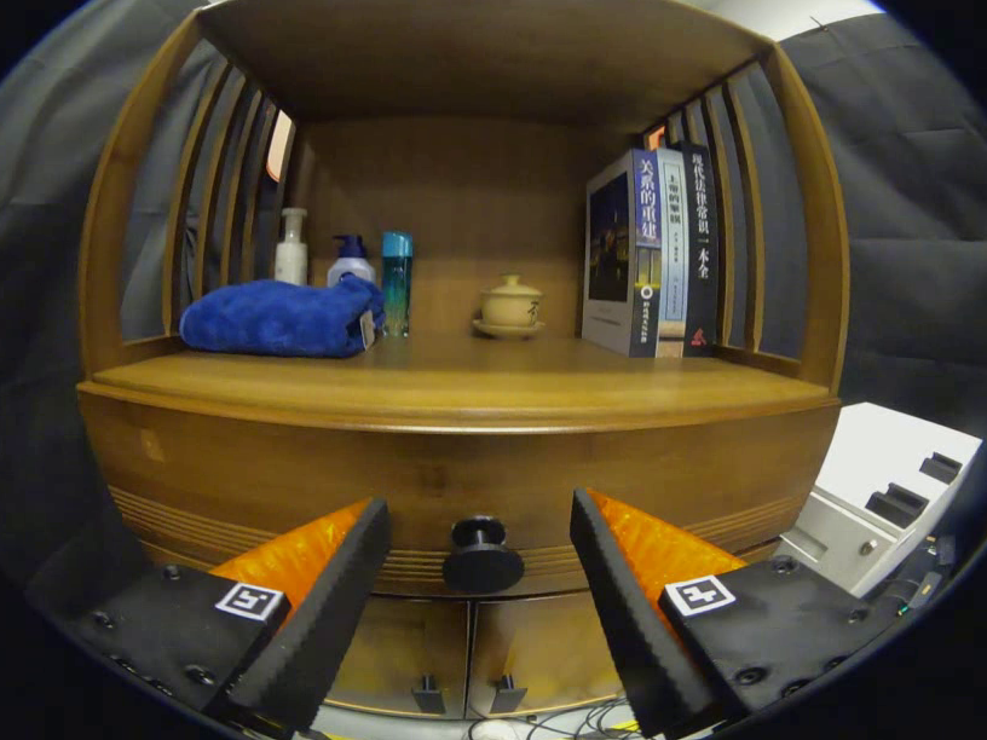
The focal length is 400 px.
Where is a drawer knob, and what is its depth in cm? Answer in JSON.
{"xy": [482, 553], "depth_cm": 17.7}
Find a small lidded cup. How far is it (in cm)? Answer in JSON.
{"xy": [509, 306], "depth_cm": 47.9}
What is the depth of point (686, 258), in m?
0.378
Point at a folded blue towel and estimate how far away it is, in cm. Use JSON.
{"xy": [280, 319], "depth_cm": 31.5}
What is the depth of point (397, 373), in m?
0.294
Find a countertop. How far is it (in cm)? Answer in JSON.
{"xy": [472, 385], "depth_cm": 26.7}
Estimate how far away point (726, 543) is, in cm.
23.7
